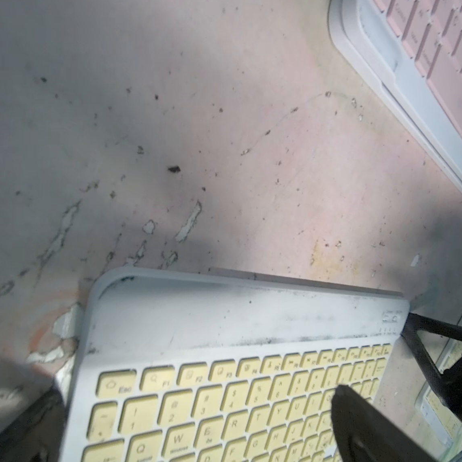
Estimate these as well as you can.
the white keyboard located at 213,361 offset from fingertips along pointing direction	0.023 metres
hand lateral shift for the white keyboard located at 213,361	0.007 metres right
